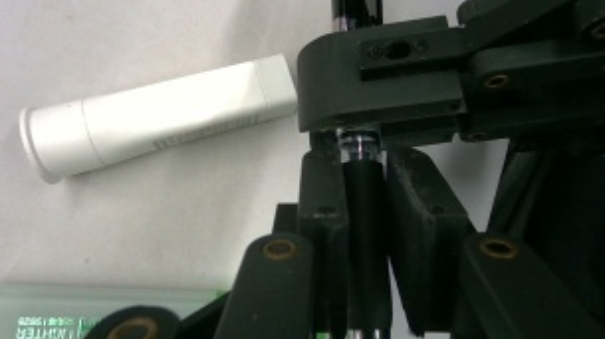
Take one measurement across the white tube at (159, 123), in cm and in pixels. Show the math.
Actual size ≈ 2.2 cm
Edge pixels: (152, 86), (165, 148)
Size in the image = √((165 - 152)² + (148 - 86)²) = 63 px
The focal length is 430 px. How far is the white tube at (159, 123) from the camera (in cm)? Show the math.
Distance from the camera = focal length · actual size / size in the image = 430 · 2.2 / 63 = 15.0 cm
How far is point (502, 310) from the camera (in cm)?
5.5
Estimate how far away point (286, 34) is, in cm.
17.9
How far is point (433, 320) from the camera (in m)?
0.08
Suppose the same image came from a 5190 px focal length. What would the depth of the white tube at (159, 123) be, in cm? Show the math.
Distance from the camera = focal length · actual size / size in the image = 5190 · 2.2 / 63 = 181.2 cm
